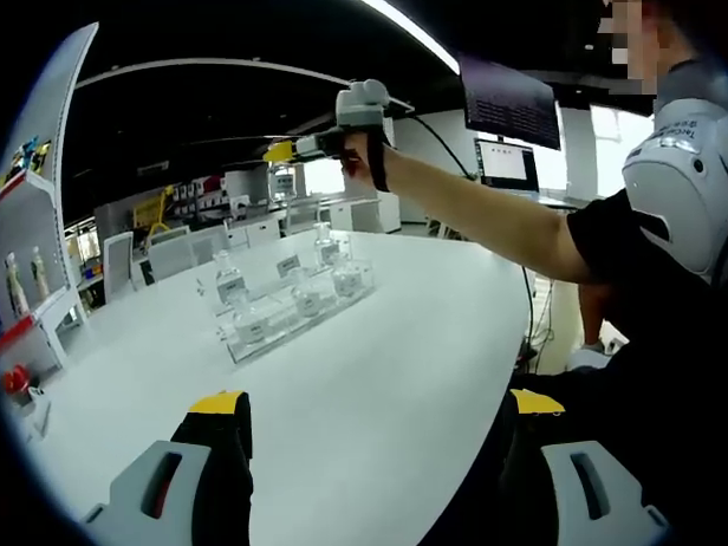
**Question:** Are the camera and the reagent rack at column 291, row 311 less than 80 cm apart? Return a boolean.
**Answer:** True

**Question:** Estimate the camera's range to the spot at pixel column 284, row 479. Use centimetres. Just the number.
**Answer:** 16.5

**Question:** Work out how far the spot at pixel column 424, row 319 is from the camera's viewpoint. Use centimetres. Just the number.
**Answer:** 42.3

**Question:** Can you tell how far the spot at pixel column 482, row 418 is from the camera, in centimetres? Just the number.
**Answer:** 21.0

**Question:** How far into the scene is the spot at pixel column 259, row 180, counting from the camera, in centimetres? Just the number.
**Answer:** 601.0

